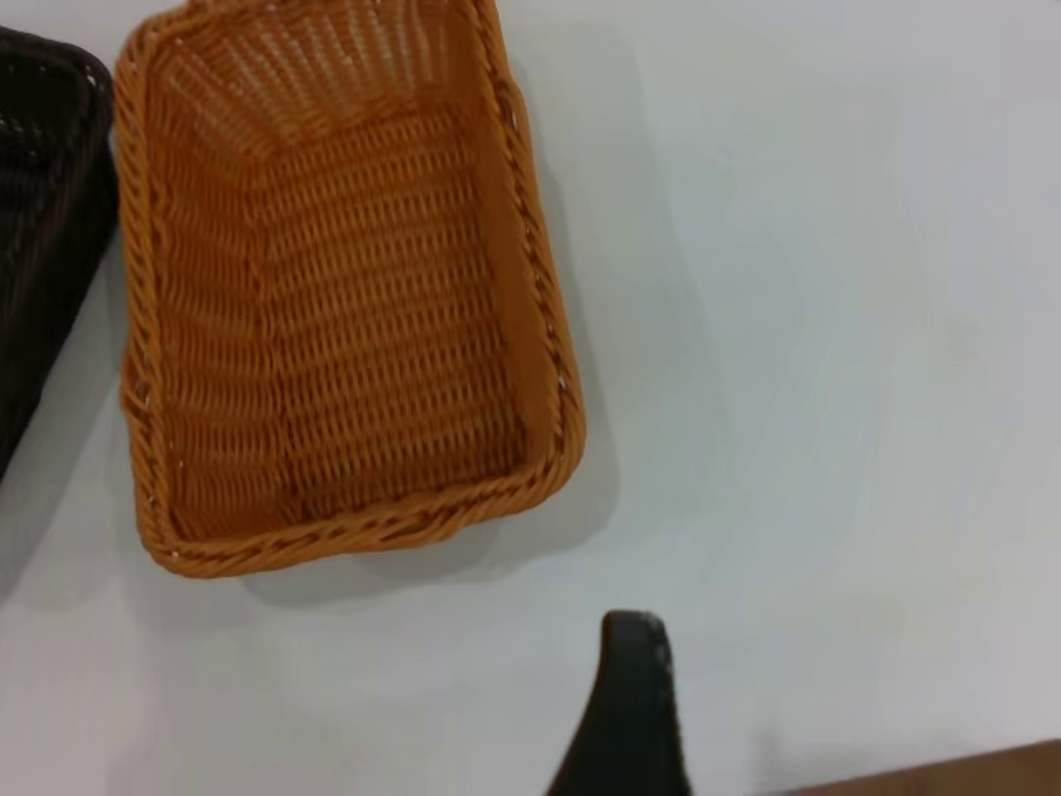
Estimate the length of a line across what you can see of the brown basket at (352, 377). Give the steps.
Actual span ≈ 19.9 cm
Edges: (128, 299), (548, 245)
Span in the image = √((548 − 128)² + (299 − 245)²) = 423 px
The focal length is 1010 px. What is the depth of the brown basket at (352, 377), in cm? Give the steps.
Distance = focal length × actual span ÷ span in the image = 1010 × 19.9 ÷ 423 = 47.5 cm
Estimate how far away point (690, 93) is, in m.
0.55
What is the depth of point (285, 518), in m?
0.49
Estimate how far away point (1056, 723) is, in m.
0.42
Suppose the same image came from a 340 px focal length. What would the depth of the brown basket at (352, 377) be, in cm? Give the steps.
Distance = focal length × actual span ÷ span in the image = 340 × 19.9 ÷ 423 = 16.0 cm
